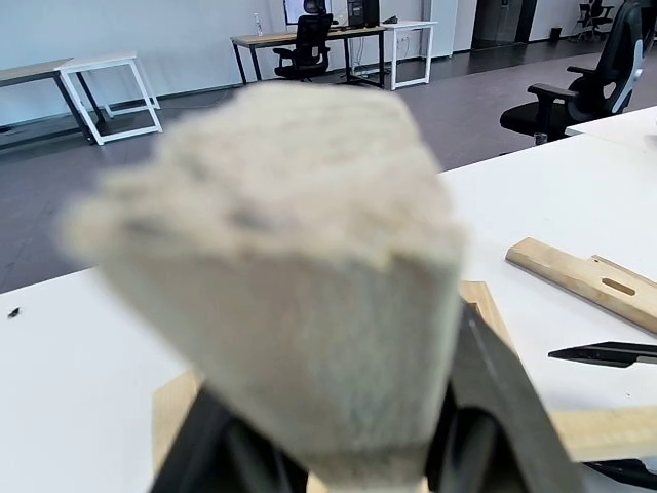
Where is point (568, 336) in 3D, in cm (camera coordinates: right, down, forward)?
(21.0, 6.6, 28.1)

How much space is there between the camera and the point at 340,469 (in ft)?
0.212

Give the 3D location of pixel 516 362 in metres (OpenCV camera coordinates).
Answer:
(0.037, 0.020, 0.063)

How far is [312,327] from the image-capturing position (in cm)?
4.9

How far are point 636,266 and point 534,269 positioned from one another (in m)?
0.111

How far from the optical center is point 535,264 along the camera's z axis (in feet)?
1.102

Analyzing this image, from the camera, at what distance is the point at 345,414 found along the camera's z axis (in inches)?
2.23

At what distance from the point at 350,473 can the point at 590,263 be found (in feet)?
1.215

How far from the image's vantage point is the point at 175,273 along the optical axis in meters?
0.047

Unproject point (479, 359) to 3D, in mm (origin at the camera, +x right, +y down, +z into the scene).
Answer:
(28, 19, 60)

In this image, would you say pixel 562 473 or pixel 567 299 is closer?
pixel 562 473

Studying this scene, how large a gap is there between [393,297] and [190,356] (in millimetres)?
35

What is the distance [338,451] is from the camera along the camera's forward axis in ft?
0.202

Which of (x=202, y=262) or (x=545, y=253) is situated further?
(x=545, y=253)

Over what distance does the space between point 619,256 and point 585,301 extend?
98mm

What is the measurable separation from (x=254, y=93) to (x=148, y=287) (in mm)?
57

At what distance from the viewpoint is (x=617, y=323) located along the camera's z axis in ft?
0.932

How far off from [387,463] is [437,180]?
2.28 inches

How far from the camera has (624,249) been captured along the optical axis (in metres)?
0.356

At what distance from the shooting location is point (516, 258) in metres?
0.352

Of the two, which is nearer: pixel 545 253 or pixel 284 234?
pixel 284 234
